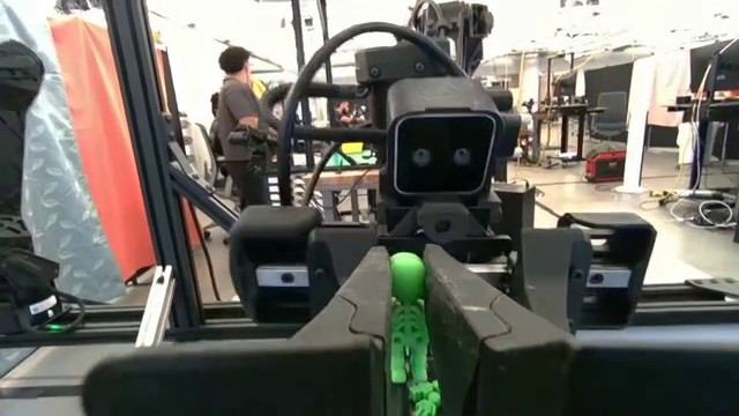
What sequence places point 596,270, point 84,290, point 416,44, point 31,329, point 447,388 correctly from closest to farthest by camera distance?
1. point 447,388
2. point 596,270
3. point 416,44
4. point 31,329
5. point 84,290

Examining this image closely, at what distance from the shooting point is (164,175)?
0.446 metres

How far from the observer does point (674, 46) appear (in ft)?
13.076

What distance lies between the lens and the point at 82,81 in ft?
6.811

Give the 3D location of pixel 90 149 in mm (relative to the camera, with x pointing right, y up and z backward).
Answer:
(-1613, 324, -2161)

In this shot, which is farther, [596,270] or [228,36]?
[228,36]

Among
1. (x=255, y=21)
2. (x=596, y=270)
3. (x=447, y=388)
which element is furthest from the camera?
(x=255, y=21)

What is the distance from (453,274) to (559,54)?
16.774 ft

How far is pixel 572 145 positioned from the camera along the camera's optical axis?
4850 mm

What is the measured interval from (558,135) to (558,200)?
132.7 cm

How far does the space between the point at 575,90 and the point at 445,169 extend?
5.239 metres

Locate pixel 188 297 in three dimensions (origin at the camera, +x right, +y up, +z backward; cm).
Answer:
(-23.2, -11.9, -48.3)

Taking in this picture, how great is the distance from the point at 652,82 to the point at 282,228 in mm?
5049

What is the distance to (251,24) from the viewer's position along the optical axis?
12.223ft

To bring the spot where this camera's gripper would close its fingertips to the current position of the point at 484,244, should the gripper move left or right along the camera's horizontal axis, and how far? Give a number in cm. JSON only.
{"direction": "right", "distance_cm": 4.3}

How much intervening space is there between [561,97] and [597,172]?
1.018 metres

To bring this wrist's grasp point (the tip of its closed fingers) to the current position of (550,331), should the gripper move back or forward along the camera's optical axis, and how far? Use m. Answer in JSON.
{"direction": "back", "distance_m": 0.048}

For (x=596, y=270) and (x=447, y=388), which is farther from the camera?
(x=596, y=270)

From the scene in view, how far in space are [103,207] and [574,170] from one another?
16.805ft

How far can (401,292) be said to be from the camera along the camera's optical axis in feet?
0.319

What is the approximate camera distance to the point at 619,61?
14.157 ft

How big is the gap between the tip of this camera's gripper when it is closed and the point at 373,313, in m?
0.043

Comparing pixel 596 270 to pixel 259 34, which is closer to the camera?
pixel 596 270

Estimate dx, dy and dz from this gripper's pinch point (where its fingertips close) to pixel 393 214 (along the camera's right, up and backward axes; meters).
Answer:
(0.002, 0.014, -0.071)

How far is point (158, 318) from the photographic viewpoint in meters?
0.440

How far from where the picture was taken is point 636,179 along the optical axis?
4058 millimetres

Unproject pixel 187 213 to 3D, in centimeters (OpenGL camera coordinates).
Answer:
(-26.7, -1.2, -55.3)
